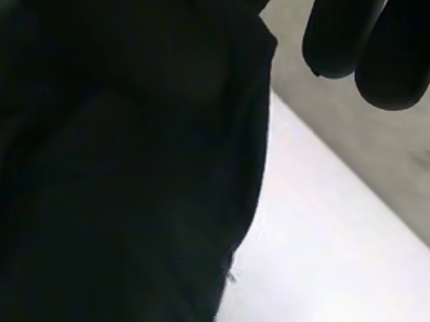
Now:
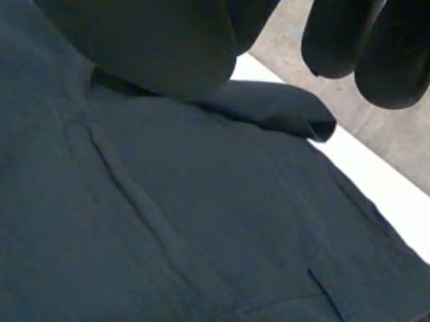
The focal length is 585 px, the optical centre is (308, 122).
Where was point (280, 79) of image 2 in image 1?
hidden
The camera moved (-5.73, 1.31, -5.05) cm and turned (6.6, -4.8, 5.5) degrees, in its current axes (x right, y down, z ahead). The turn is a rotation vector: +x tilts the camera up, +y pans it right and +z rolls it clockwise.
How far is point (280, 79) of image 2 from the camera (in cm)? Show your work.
Match in image 1: hidden, so can't triangulate
Depth by eye: about 80.1 cm
